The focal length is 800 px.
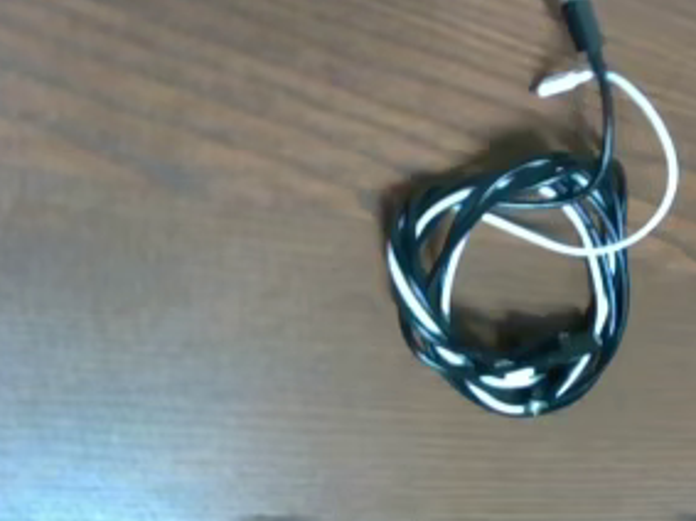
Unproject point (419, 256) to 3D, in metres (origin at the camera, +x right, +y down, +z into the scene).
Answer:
(0.029, -0.001, 0.318)

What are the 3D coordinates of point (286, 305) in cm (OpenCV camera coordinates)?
(-2.2, 1.8, 32.4)

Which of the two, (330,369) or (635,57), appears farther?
(635,57)

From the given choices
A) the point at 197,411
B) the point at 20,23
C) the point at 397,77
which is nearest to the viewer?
the point at 20,23

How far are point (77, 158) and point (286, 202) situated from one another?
0.07 meters

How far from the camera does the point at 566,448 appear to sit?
0.37 m

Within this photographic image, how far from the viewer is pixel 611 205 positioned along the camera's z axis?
0.35 m

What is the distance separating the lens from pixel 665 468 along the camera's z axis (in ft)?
1.28

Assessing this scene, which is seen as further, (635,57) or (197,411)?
(635,57)

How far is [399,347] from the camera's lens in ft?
1.11

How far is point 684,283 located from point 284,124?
0.22 m

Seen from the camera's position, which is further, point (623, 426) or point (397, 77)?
point (623, 426)

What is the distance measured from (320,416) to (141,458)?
0.223 ft

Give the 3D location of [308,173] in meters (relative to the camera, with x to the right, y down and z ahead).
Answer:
(-0.014, -0.034, 0.325)

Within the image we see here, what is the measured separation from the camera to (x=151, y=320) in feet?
1.01

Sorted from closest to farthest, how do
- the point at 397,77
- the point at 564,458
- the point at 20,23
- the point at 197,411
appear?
the point at 20,23 → the point at 197,411 → the point at 397,77 → the point at 564,458

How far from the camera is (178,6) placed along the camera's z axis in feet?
1.01

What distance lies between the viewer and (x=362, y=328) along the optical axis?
1.097ft

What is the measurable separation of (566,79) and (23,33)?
0.21 meters

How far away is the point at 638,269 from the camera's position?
379 mm

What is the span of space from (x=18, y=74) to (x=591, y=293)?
9.86 inches

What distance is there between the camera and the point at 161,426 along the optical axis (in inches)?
12.22

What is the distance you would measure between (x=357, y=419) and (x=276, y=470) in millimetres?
38
